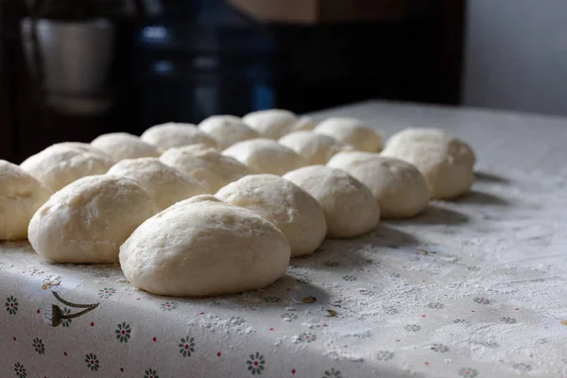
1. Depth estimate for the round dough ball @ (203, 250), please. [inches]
It's about 25.2in away.
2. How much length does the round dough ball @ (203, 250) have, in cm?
Maybe 10.0cm.
